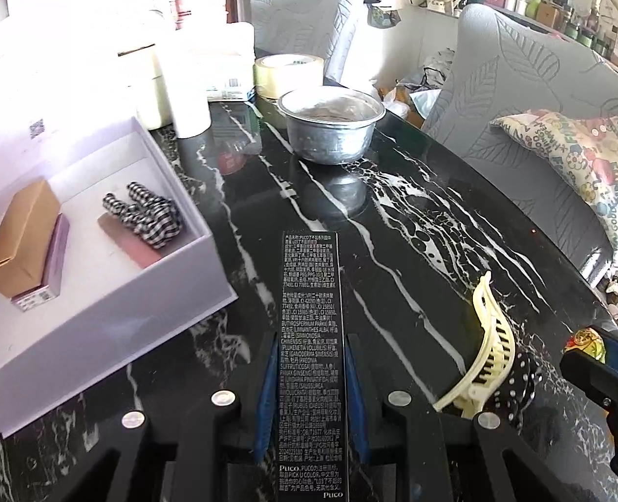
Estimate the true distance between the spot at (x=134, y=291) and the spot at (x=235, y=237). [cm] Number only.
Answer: 10.0
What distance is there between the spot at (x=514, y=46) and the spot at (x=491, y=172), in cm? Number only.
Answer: 23.3
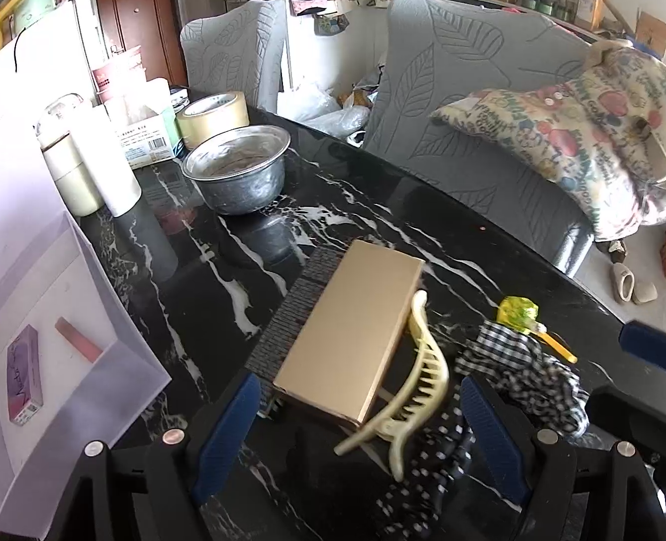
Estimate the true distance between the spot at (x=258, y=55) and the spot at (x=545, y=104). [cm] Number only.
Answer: 45.3
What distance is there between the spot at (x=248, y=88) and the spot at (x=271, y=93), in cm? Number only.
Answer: 5.1
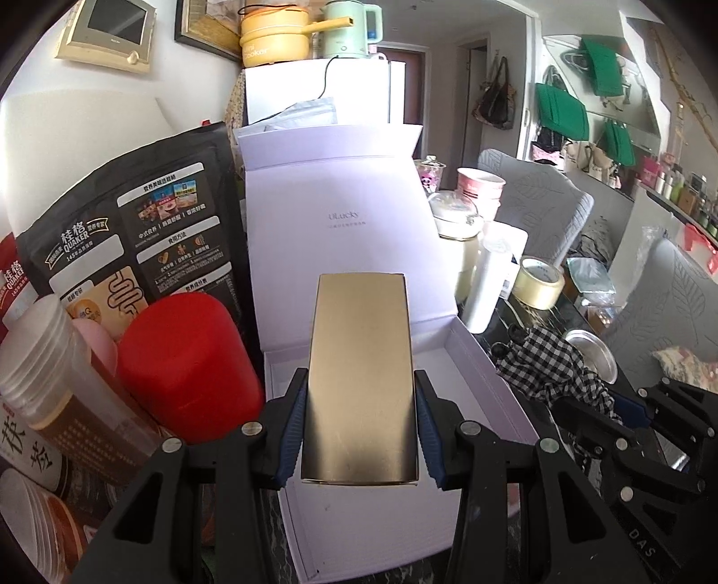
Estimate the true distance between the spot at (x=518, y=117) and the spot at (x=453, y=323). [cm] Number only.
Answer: 192.8
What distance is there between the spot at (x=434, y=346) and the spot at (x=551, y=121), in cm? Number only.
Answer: 177.4
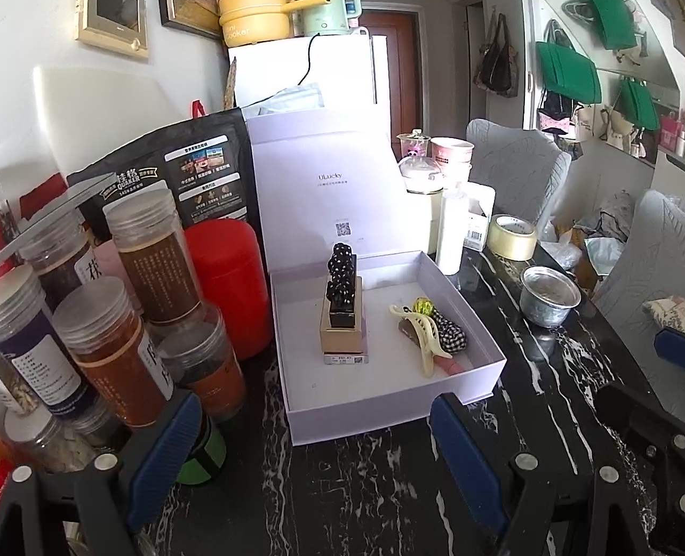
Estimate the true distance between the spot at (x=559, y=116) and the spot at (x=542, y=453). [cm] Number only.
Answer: 200.8
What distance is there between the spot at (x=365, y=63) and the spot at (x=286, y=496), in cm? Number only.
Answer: 112.8
